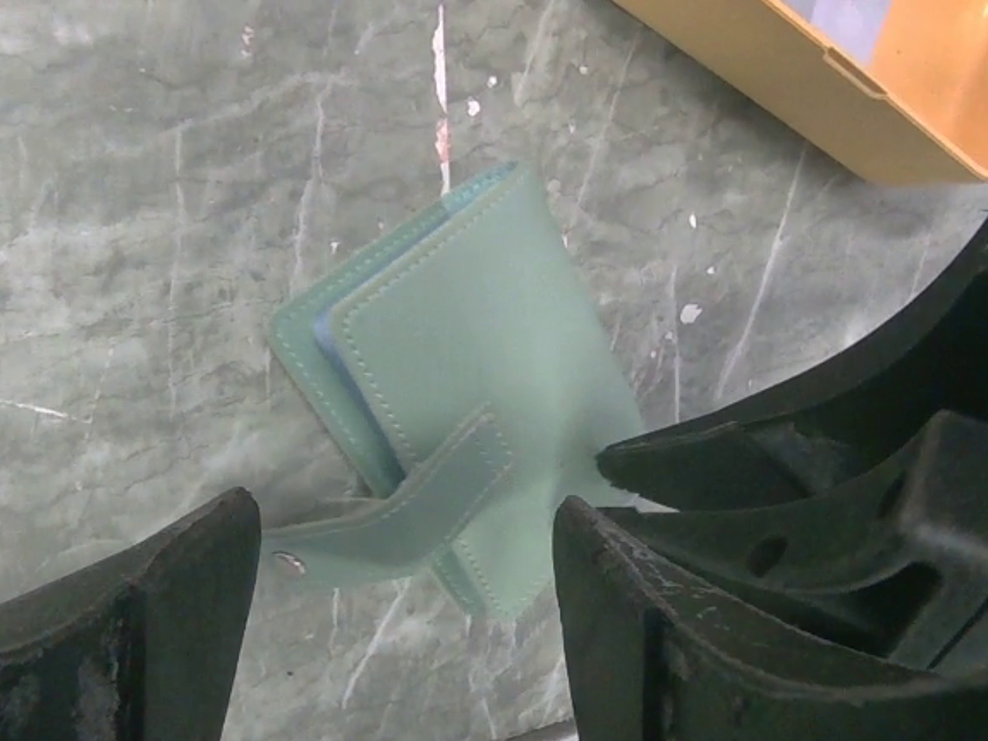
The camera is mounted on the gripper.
- How far should the hand move laterally to line up with the orange tray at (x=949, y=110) in inches? Reply in plain English.
- Maybe 7.3 inches to the right.
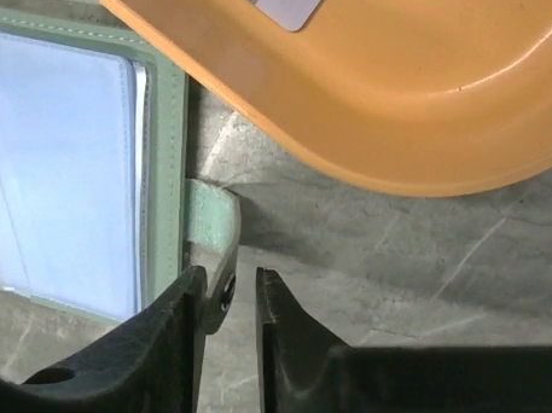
- How far should the hand move laterally to line up with the orange tray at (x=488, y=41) in inches? Reply in plain English.
- Maybe 2.3 inches to the right.
